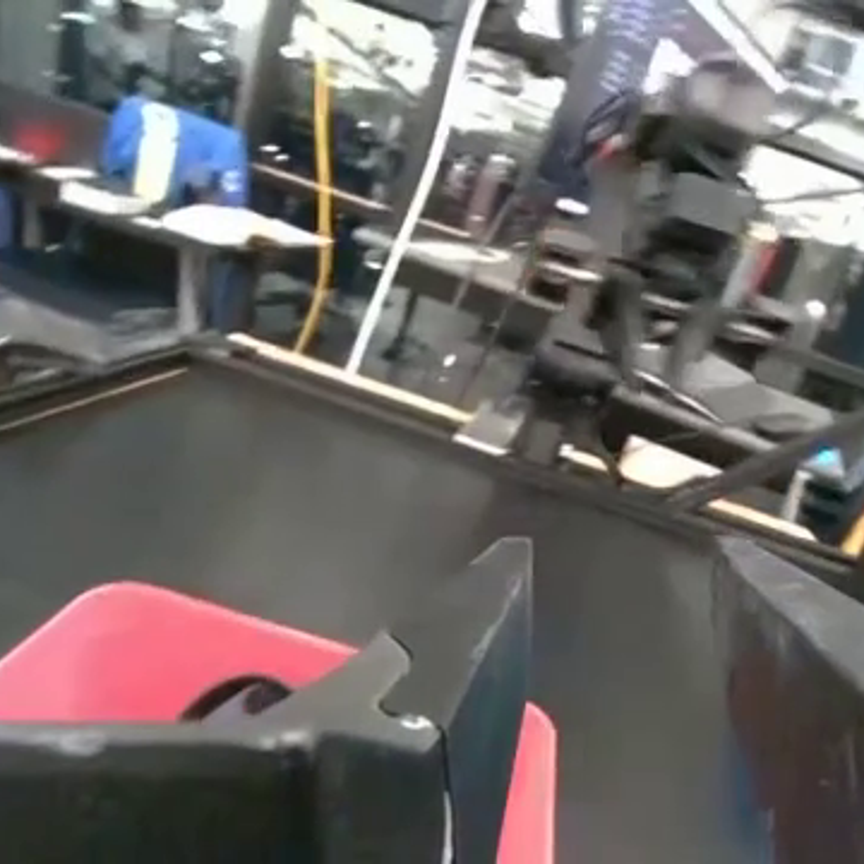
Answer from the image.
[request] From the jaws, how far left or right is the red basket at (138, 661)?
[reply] 6.9 in left
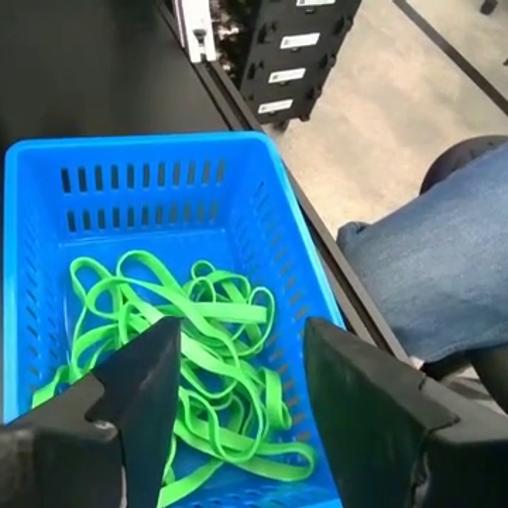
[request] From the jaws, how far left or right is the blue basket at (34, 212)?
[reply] 3.1 in left
